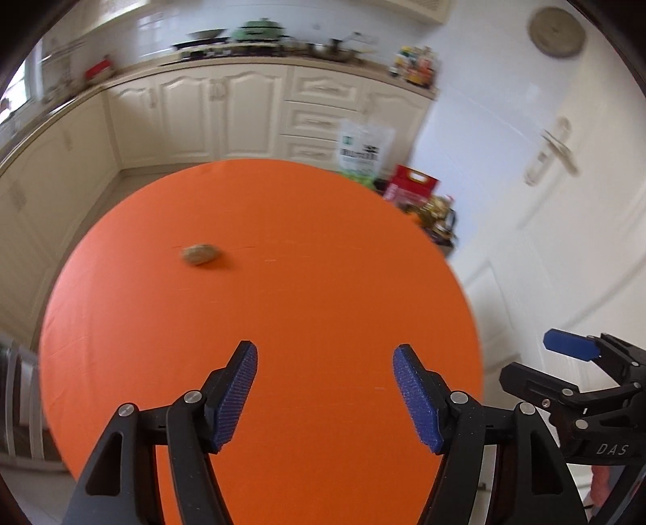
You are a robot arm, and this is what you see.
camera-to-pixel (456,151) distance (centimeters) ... 94
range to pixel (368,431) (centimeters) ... 19
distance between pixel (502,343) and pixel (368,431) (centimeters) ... 59
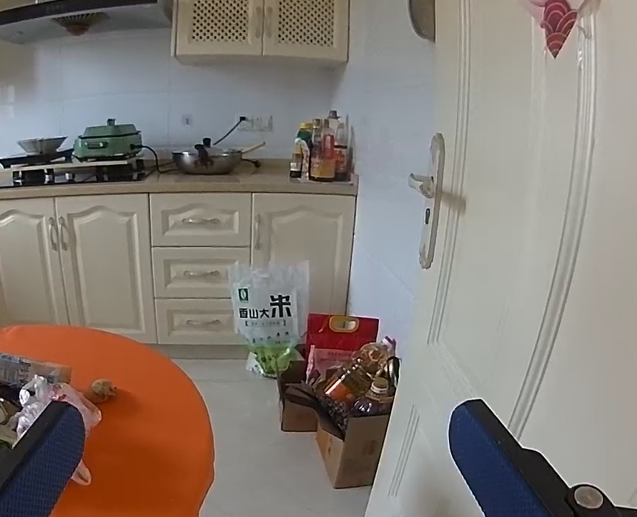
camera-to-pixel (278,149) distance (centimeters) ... 213
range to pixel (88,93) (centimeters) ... 189
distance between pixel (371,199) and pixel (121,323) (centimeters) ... 115
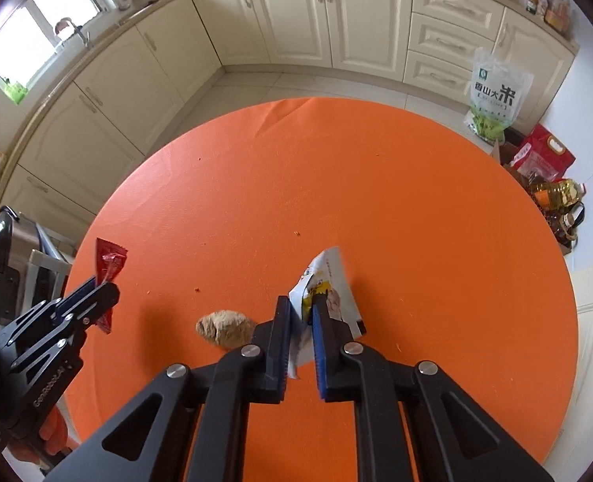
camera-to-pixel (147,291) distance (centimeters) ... 15
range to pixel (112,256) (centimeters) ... 13
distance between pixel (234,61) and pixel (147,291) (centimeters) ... 172
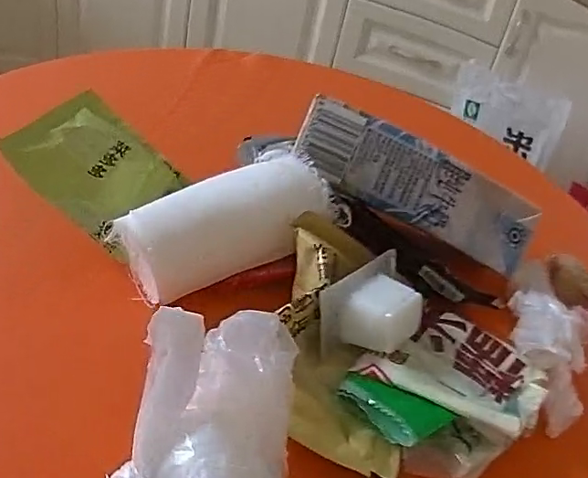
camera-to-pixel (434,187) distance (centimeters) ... 29
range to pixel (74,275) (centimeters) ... 28
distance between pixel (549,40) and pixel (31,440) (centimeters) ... 155
